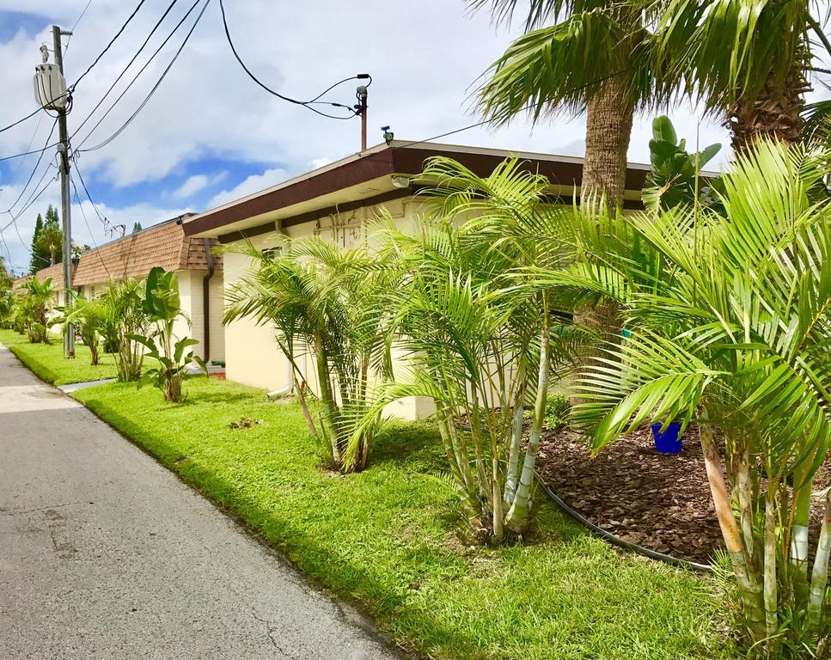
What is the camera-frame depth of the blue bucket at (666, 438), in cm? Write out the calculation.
Opposite edges: (653, 438), (681, 438)
Real size across the line of sight ≈ 25.1 cm
Size in the image = 681 − 653 = 28 px
Focal length ≈ 630 px
Distance from the camera = focal length × real size / size in the image = 630 × 25.1 / 28 = 564.8 cm
